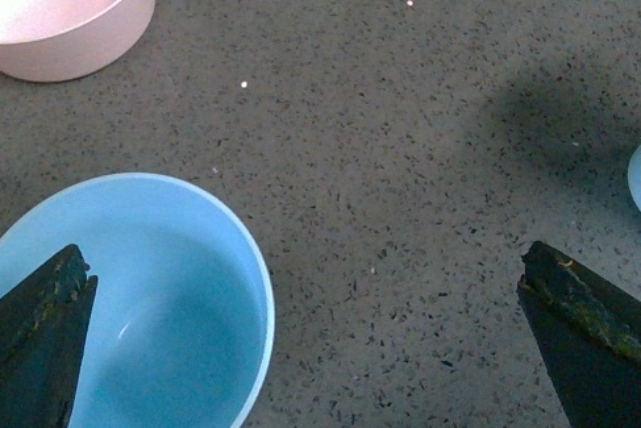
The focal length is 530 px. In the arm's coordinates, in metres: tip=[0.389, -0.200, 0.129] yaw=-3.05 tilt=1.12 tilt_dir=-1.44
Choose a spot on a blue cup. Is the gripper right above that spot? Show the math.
Blue cup: at (171, 332)
Spot straight below the gripper: (286, 368)
Offset right in the image ≈ -0.044 m
Offset up in the image ≈ 0.013 m
Image right, in the arm's axes = (cos(yaw), sin(yaw)) = (cos(-3.05), sin(-3.05)) = (-0.996, -0.091)
Image up, in the arm's axes = (-sin(yaw), cos(yaw)) = (0.091, -0.996)
Move = offset right × image right + offset up × image up = -0.044 × (-0.996, -0.091) + 0.013 × (0.091, -0.996) = (0.045, -0.009) m
New position = tip + move = (0.389, -0.200) + (0.045, -0.009) = (0.434, -0.209) m
Distance to move = √(0.045² + (-0.009)²) = 0.046 m
Lined up (within 0.02 m)? 0.046 ≥ 0.02, so no
